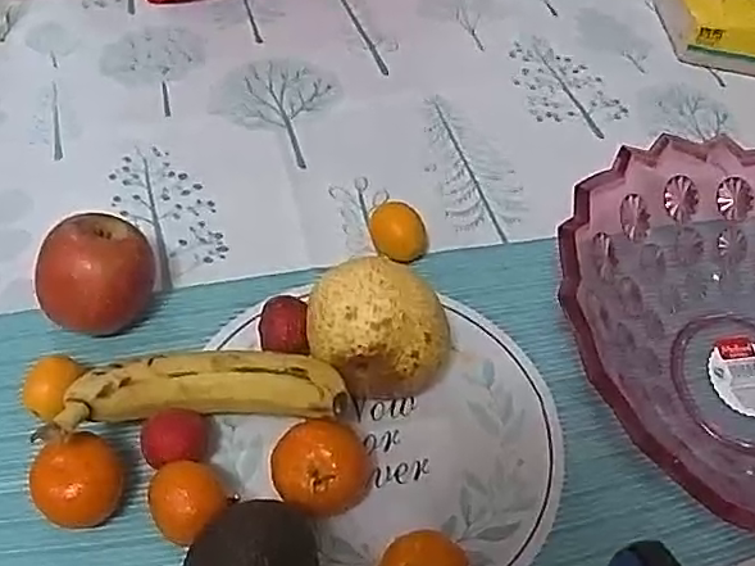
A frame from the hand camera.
To reach the red apple, the yellow pear would have to move horizontally in the image, toward the left.
The translation of the red apple at pixel (96, 274) that puts it where the banana at pixel (215, 383) is, in camera coordinates, is 6.3 centimeters to the right, 5.4 centimeters down and 2.2 centimeters back.
Left/right direction to push the yellow tissue pack to the banana: left.
For the yellow tissue pack versus the red apple in the camera frame, the vertical direction is up.
Camera depth of the yellow tissue pack relative to the yellow pear: farther.
